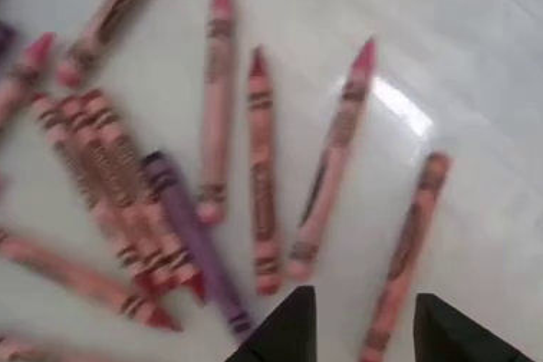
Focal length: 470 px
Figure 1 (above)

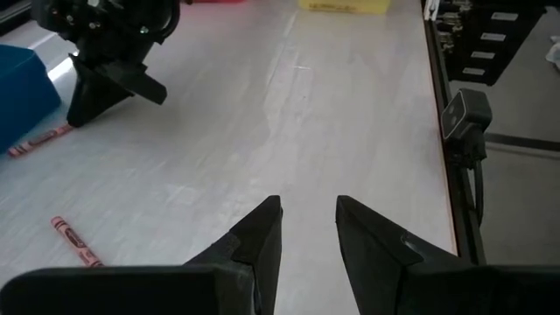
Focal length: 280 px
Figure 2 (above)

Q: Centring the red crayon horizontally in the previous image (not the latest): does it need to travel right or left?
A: Left.
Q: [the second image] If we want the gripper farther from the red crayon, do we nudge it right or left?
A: Right.
